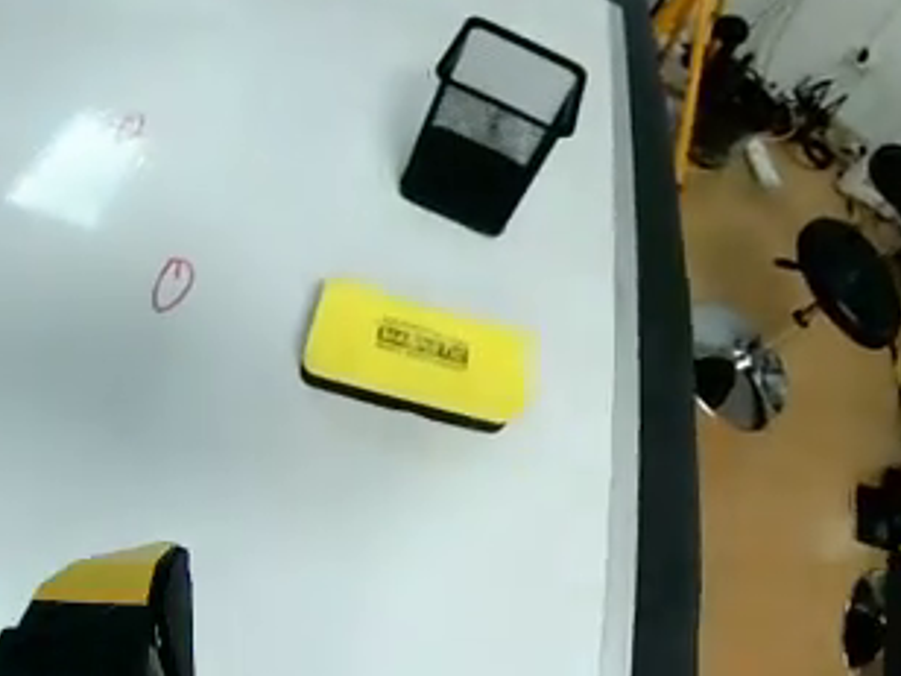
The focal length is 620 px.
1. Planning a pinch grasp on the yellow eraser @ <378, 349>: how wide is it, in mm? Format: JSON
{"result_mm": 53}
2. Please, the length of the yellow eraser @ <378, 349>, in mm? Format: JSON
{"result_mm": 112}
